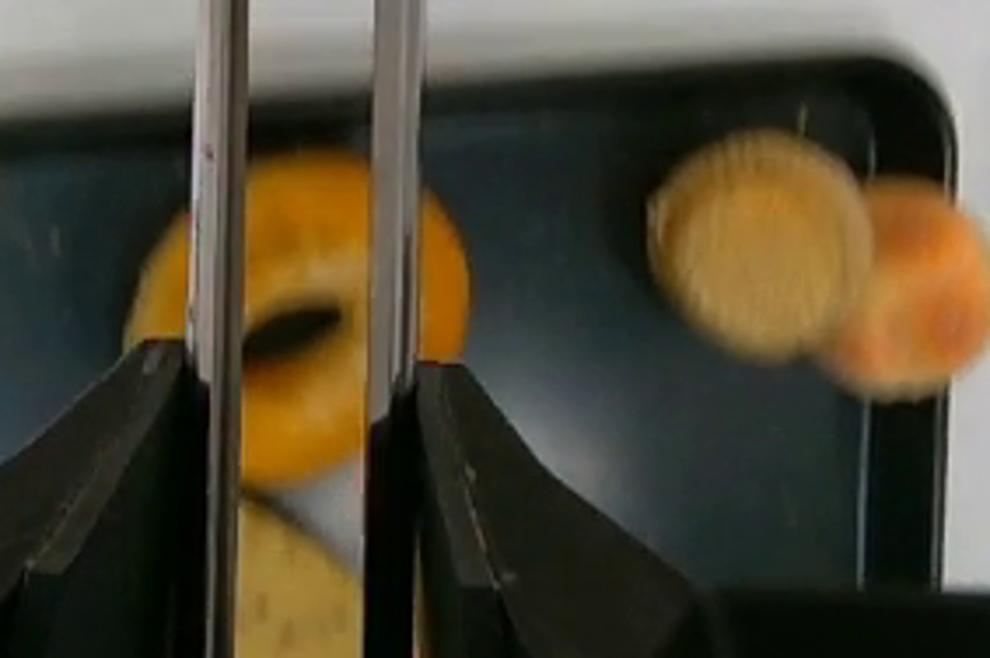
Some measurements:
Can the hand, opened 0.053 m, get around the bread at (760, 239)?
no
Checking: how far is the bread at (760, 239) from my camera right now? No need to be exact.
0.41 m
